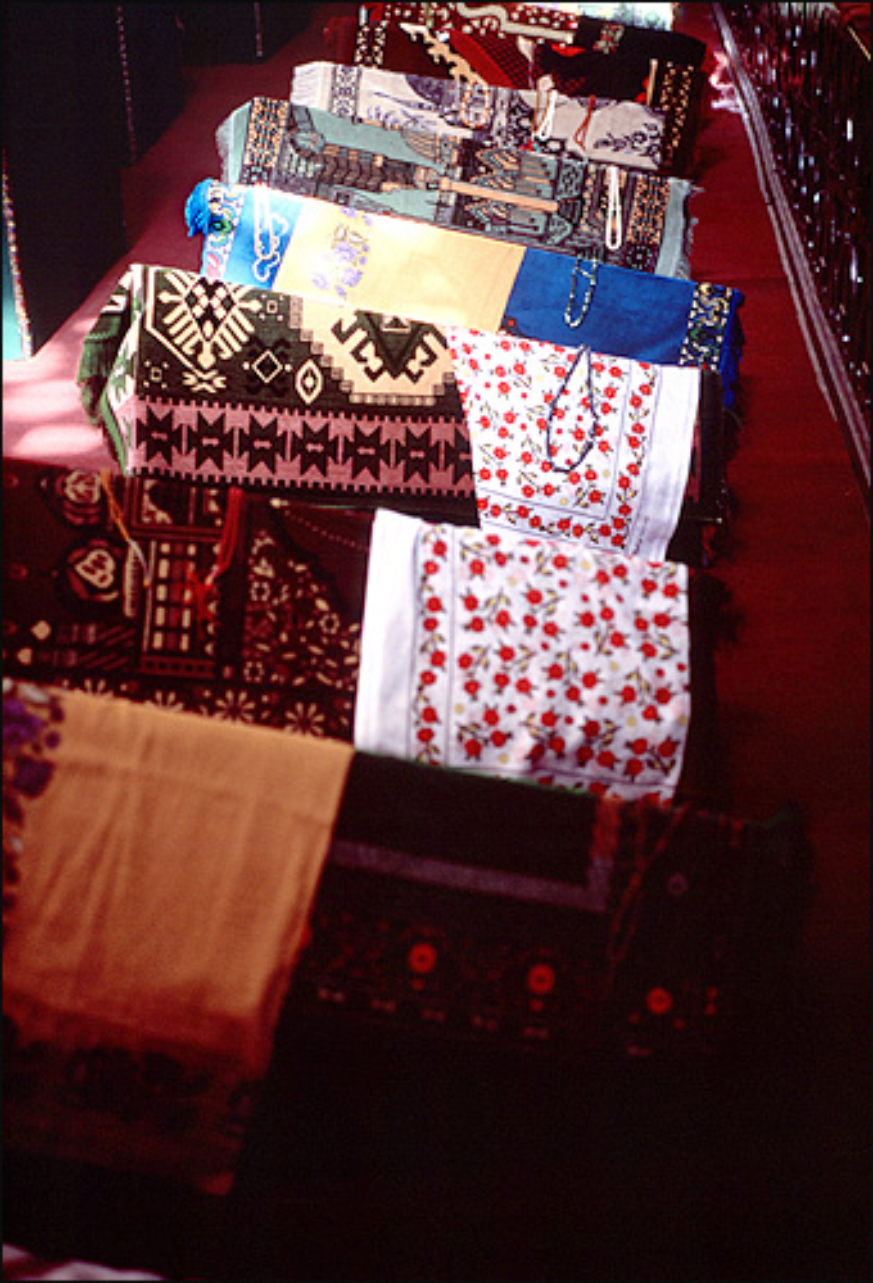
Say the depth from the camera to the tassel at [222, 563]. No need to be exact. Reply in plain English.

The z-distance from the camera to the tassel at [222, 563] is 1.4 meters.

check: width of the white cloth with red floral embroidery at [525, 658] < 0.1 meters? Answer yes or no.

no

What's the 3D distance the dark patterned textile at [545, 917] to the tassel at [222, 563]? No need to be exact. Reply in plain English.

The distance of the dark patterned textile at [545, 917] from the tassel at [222, 563] is about 0.5 meters.

